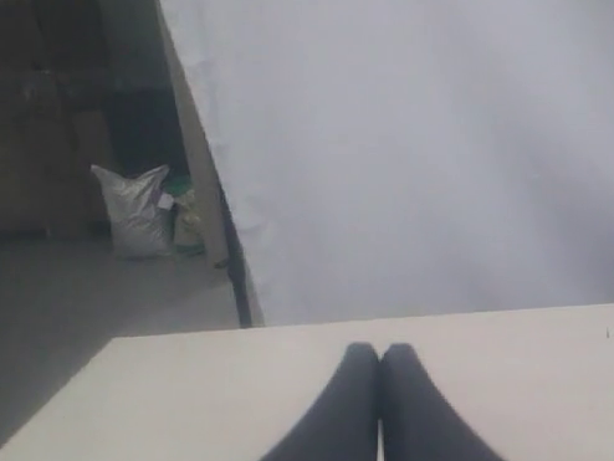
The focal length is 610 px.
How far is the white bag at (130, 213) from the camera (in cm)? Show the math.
True span ≈ 28.4 cm
Edge pixels: (130, 179), (132, 257)
Span in the image = √((132 − 130)² + (257 − 179)²) = 78 px
Distance from the camera = focal length × true span / span in the image = 610 × 28.4 / 78 = 222.1 cm
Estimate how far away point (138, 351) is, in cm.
69.0
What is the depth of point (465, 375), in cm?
56.9
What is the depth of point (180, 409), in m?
0.57
